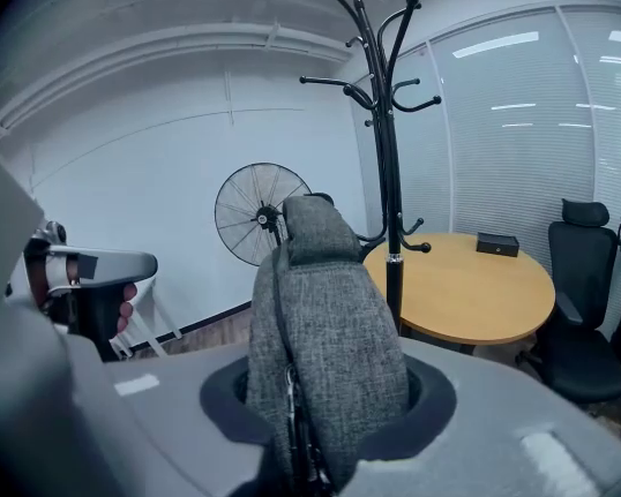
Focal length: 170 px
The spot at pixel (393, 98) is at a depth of 0.29 meters.
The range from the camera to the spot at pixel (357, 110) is 1.61 meters.
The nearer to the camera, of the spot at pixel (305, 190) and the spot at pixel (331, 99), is the spot at pixel (305, 190).
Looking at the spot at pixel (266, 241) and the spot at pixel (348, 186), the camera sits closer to the spot at pixel (266, 241).
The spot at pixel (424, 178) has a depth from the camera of 1.26 meters.
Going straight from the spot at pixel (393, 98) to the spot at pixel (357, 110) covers 1.83 meters.
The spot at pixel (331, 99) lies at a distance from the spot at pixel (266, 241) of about 1.92 meters.
